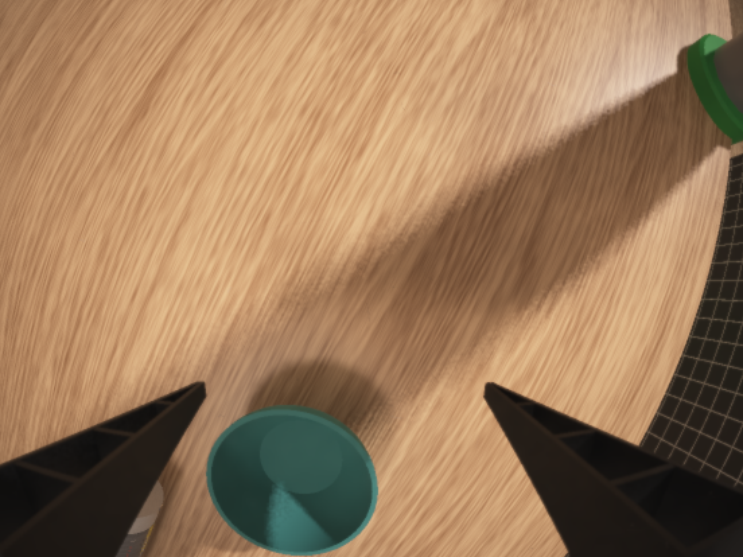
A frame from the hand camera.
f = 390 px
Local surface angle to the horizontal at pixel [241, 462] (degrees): 58
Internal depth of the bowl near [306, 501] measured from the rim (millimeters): 35
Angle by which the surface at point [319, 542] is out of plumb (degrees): 9
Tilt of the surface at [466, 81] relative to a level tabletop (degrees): 0
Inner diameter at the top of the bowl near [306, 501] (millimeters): 76
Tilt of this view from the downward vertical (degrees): 2
